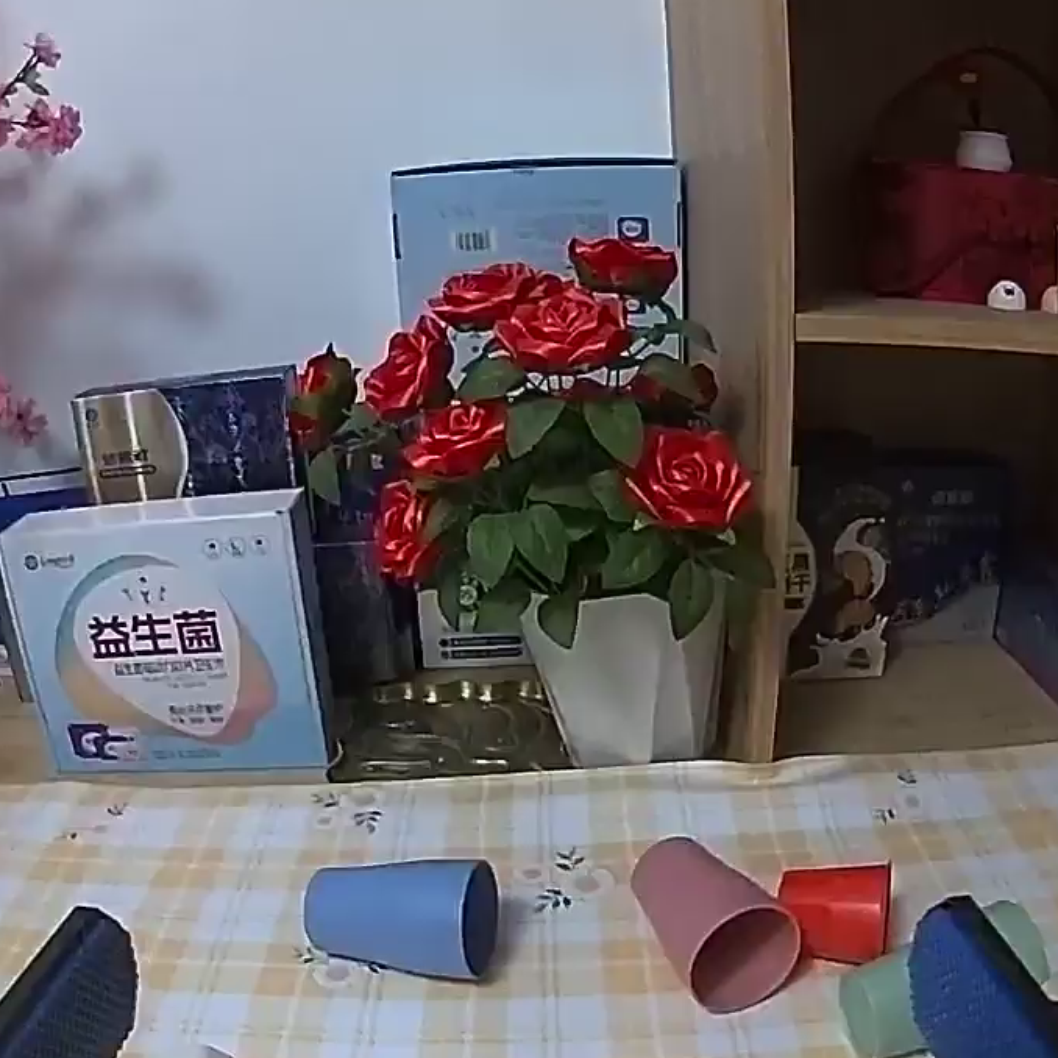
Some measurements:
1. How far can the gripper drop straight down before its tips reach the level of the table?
approx. 332 millimeters
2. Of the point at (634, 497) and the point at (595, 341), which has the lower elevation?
the point at (634, 497)
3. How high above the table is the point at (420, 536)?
approx. 215 millimeters
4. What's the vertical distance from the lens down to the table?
approx. 416 millimeters
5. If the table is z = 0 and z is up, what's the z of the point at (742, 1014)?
approx. 0 millimeters
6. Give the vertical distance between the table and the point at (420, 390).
approx. 316 millimeters
